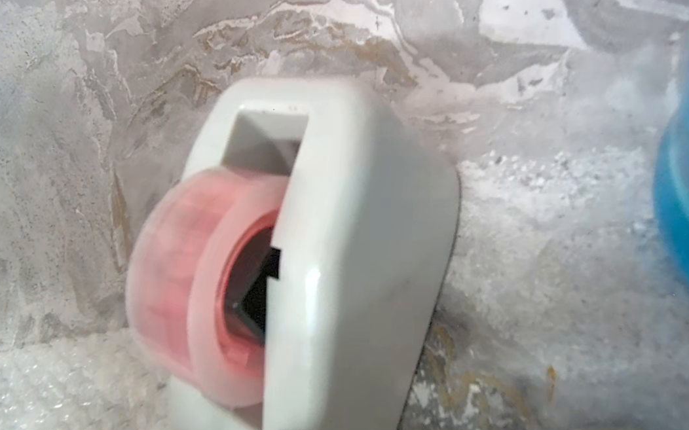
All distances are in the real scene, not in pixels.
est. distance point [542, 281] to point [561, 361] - 2 centimeters
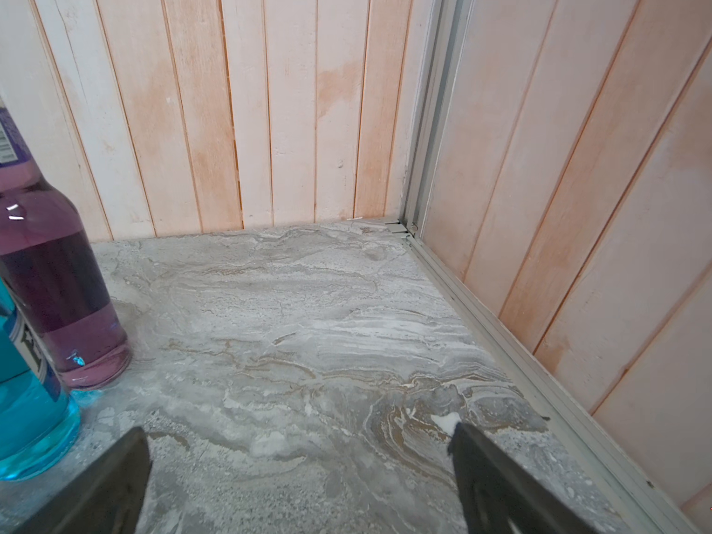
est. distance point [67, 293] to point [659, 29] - 43 centimeters
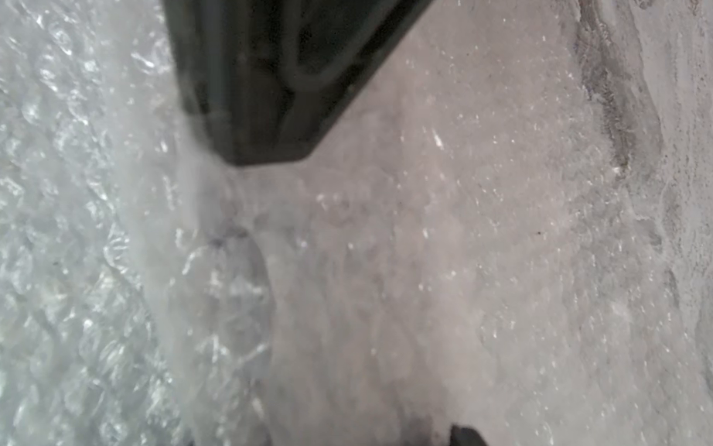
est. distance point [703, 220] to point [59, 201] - 29 centimeters
